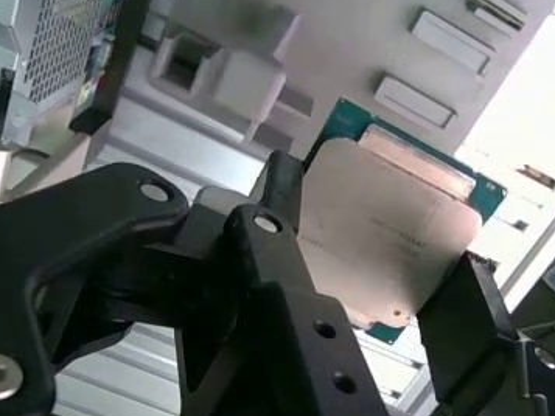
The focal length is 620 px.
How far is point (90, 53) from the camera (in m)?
0.376
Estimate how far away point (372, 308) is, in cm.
16.2
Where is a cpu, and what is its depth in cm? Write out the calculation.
Pixel: (392, 225)
Opposite edges: (303, 183), (449, 268)
Span in the image = sqrt((449 - 303)**2 + (268 - 183)**2) = 169 px
Real span ~ 4.3 cm
Depth = focal length * real span / span in the image = 620 * 4.3 / 169 = 15.8 cm
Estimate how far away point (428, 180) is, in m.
0.144
